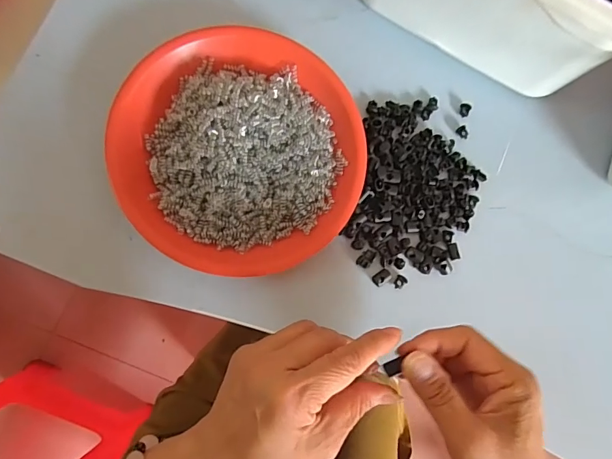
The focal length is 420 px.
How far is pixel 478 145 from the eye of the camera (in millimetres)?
392

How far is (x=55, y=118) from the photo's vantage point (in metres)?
0.34

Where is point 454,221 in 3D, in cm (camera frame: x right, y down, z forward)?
(13.0, -0.6, 37.6)

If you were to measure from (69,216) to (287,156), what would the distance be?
0.18m

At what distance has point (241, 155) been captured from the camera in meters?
0.33

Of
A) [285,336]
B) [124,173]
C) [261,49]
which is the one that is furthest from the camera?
[261,49]

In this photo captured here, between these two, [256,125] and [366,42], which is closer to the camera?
[256,125]

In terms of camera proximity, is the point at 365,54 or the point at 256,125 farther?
the point at 365,54

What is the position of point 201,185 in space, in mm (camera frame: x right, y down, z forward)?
(-80, -33, 327)

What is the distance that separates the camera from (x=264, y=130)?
0.34 meters

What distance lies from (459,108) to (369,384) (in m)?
0.27

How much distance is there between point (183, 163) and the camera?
1.074 ft

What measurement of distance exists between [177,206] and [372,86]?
205mm

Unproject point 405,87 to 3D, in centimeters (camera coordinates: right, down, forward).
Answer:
(8.9, -12.7, 39.8)

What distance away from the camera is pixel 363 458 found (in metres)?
0.44

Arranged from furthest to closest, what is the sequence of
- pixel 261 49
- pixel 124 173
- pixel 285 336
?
1. pixel 261 49
2. pixel 124 173
3. pixel 285 336

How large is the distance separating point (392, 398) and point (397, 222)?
6.30 inches

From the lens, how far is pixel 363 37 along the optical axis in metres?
0.40

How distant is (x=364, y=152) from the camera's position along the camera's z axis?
352mm

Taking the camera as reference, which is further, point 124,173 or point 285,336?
point 124,173

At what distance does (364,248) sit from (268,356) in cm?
15.8

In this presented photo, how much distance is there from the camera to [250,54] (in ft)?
1.19

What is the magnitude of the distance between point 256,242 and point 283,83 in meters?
0.13
